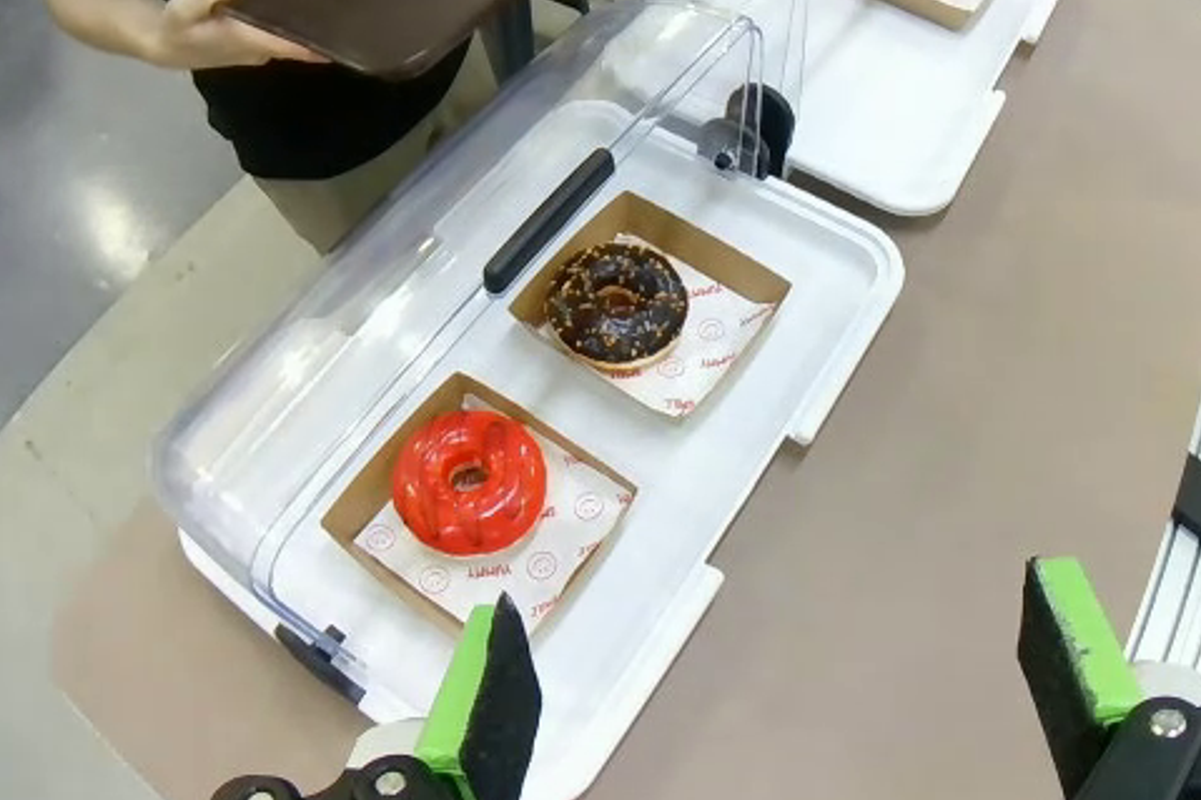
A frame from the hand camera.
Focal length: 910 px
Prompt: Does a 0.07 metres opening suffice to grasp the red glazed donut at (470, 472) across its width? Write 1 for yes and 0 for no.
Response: 0

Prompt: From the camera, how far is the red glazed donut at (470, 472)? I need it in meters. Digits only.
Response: 0.521

